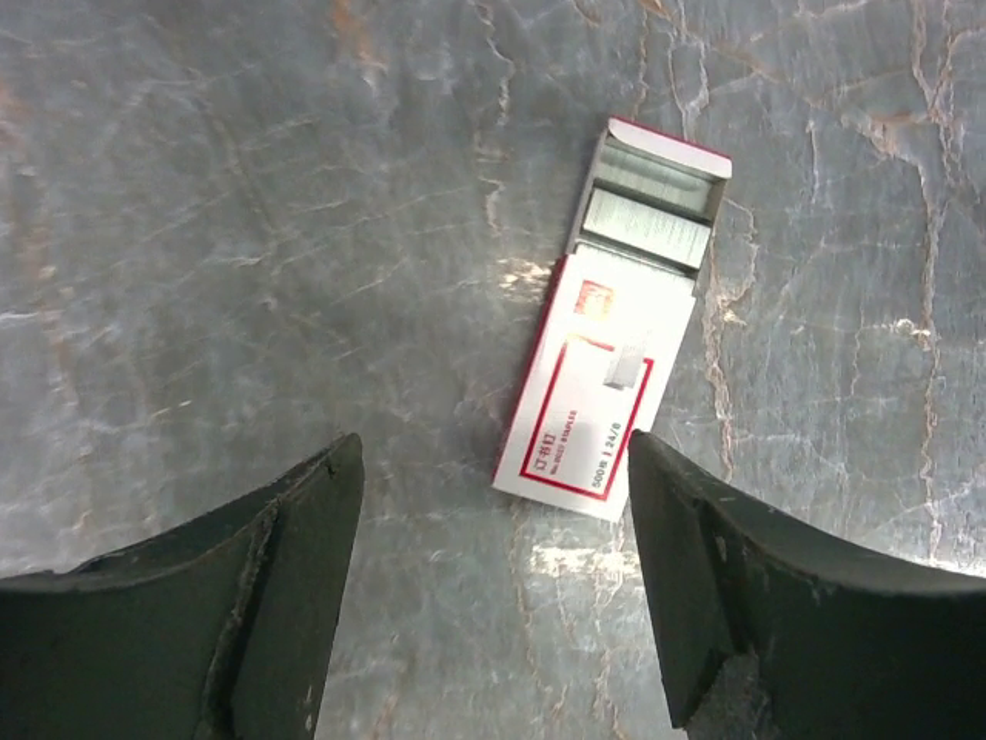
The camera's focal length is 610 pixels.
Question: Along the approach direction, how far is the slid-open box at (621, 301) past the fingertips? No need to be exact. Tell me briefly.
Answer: I'd say 4cm.

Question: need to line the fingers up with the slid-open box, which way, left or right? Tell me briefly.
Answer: Should be right.

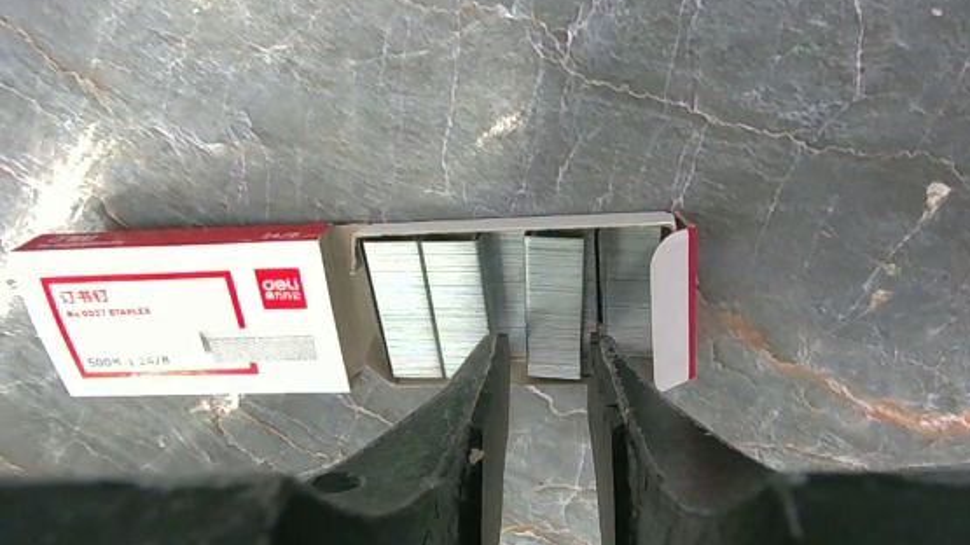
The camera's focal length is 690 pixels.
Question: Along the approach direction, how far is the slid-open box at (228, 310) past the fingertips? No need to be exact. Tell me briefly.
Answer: I'd say 1cm.

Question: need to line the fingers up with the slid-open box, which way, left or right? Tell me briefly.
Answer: Should be left.

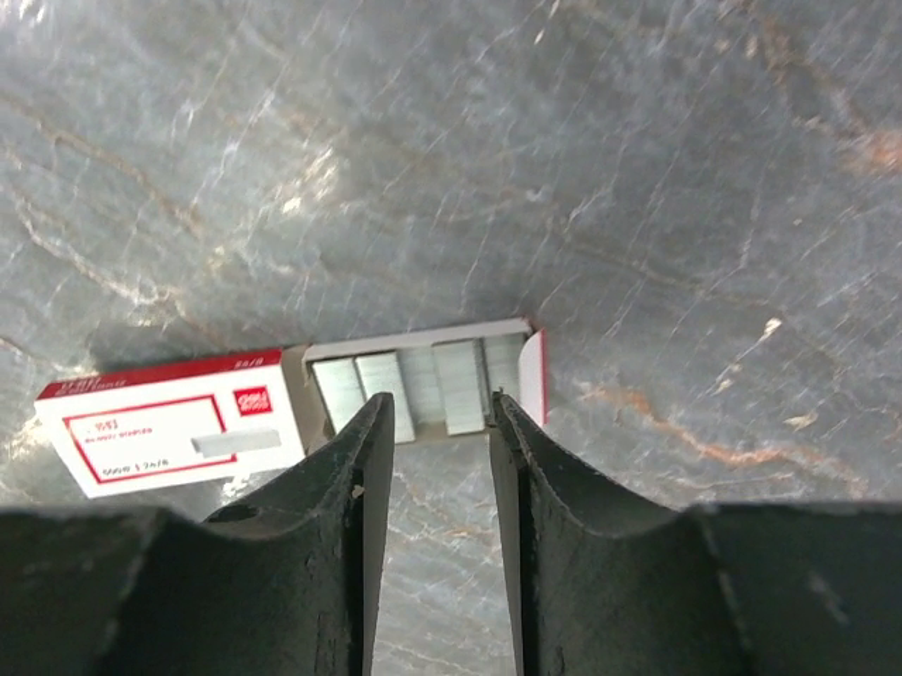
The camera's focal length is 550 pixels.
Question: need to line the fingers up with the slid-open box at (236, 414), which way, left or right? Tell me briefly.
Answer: Should be left.

